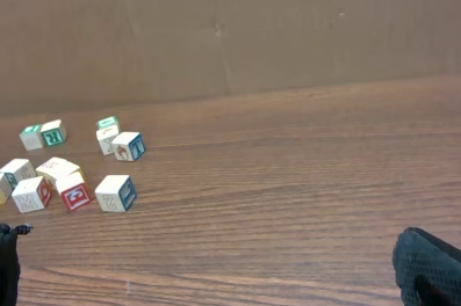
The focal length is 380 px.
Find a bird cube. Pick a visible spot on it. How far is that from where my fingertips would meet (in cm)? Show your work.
Where the fingertips would meet: at (214, 245), depth: about 9.5 cm
Bird cube: at (116, 195), depth: about 41.4 cm
Ahead = object depth - fingertip depth = 41.4 - 9.5 = 31.9 cm
Right of the fingertips: about -10.8 cm
Down from the fingertips: about 6.2 cm
Straight-line distance = sqrt(ahead^2 + right^2 + down^2) = sqrt(31.9^2 + (-10.8)^2 + 6.2^2) = 34.2 cm
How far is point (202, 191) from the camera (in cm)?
42.8
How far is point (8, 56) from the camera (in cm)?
75.7
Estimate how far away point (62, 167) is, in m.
0.486
